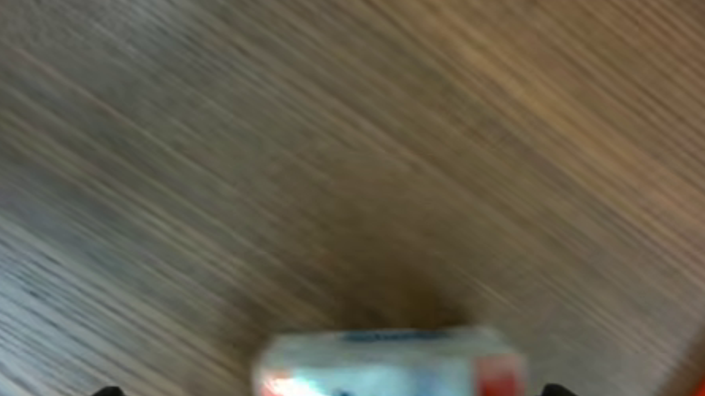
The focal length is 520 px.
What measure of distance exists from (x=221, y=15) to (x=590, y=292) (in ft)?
0.37

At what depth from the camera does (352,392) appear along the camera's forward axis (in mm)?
93

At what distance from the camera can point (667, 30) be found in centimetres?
13.4

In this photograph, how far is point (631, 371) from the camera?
13.1cm

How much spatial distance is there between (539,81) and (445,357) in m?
0.07

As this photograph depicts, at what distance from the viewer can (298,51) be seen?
0.12 m

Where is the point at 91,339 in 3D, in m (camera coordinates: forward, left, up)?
(0.119, 0.063, -0.034)

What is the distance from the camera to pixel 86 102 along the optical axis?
0.395 ft

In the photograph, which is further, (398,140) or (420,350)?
(398,140)

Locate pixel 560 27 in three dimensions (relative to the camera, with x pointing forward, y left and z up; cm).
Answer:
(13.1, -5.1, 4.2)

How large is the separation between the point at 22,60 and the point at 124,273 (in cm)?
5.5

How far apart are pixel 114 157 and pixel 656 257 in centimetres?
13.7

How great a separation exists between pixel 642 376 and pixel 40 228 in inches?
6.07

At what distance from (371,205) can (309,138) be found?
0.86 inches

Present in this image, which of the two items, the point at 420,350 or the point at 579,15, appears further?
the point at 579,15

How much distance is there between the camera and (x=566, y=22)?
0.13 m

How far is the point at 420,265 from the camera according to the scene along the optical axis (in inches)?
4.97

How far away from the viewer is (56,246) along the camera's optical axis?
119 millimetres

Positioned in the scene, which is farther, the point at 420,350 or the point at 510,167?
the point at 510,167

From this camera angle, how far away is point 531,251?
0.423ft

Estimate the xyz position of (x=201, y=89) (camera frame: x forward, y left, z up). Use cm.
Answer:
(12.3, 3.6, 2.6)
